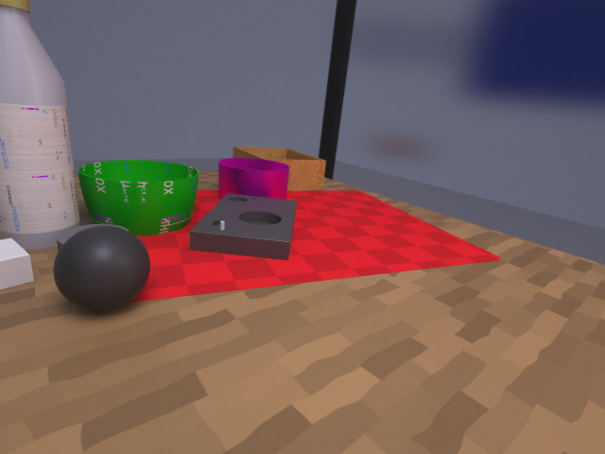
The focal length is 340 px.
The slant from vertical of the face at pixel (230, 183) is 1 degree.
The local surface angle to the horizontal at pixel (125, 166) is 87 degrees.
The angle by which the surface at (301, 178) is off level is 90 degrees.
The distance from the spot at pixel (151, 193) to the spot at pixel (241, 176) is 16 centimetres.
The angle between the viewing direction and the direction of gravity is 71 degrees.
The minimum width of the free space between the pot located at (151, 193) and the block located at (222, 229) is 2 centimetres.
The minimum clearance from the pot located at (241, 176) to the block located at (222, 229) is 1 centimetre.
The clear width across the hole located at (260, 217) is 5 centimetres.
